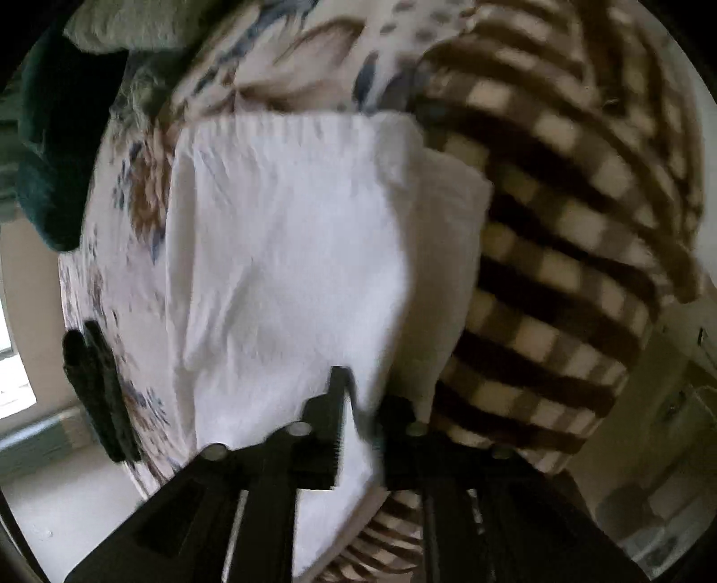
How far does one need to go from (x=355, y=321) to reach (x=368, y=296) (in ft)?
0.043

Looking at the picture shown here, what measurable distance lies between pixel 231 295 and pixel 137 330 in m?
0.189

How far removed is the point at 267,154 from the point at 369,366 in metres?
0.123

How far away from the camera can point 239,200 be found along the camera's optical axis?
0.479ft

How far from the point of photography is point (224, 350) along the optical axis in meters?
0.171

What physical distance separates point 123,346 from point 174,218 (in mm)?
244

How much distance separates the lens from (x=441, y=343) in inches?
4.45

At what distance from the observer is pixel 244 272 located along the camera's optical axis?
15.0cm

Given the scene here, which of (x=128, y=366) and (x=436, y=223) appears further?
(x=128, y=366)

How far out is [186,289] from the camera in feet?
0.576

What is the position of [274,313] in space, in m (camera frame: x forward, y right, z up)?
(0.145, -0.046, -0.005)

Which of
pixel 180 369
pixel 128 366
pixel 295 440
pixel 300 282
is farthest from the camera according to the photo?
pixel 128 366

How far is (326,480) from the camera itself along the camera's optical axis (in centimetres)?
6.6

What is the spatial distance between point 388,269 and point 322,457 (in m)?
0.069

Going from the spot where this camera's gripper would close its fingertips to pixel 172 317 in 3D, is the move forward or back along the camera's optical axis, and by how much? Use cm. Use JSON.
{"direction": "forward", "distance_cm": 5.7}

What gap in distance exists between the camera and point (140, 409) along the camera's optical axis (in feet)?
0.990

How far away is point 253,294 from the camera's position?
15.0cm

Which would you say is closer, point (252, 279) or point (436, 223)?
point (436, 223)

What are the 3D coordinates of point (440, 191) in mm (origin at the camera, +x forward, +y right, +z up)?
(101, 33, 45)

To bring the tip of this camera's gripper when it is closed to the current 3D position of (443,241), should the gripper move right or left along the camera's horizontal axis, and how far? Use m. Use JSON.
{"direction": "right", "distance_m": 0.033}

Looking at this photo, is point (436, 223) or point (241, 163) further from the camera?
point (241, 163)

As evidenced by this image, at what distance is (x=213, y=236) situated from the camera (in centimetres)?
15.8

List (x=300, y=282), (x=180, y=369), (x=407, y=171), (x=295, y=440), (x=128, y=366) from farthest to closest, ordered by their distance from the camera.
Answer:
(x=128, y=366) → (x=180, y=369) → (x=300, y=282) → (x=407, y=171) → (x=295, y=440)

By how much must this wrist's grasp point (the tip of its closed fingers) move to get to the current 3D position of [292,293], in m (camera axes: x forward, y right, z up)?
(0.006, -0.034, 0.041)

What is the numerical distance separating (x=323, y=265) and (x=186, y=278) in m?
0.122

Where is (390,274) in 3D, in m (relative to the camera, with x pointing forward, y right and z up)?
(0.102, 0.012, 0.011)

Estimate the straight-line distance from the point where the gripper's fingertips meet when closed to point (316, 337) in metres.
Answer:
0.030
